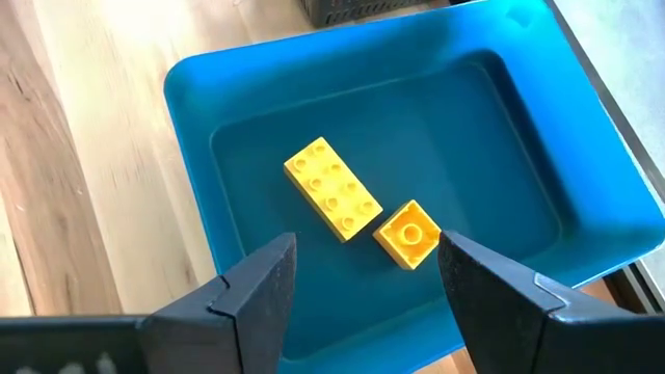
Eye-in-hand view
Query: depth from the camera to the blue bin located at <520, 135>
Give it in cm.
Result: About 28.1 centimeters.
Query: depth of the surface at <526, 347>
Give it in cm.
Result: About 6.4 centimeters.
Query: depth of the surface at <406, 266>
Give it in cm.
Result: About 21.5 centimeters.
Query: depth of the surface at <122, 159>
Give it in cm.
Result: About 21.9 centimeters.
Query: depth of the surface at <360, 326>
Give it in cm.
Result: About 22.1 centimeters.
